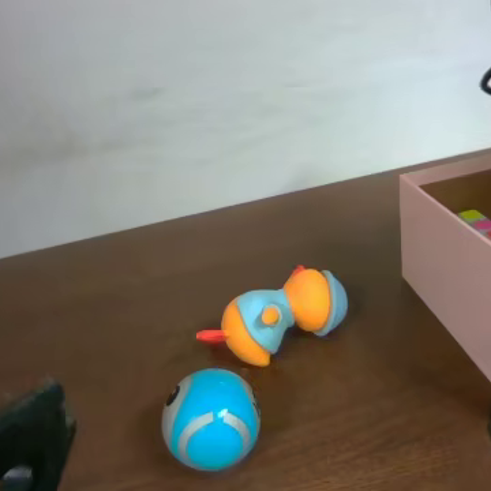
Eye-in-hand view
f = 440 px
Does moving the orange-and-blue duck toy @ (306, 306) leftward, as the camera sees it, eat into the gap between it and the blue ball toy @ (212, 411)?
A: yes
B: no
A
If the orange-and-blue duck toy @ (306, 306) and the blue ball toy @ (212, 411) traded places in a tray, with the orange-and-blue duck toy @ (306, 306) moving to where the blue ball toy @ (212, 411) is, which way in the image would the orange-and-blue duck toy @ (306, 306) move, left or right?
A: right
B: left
B
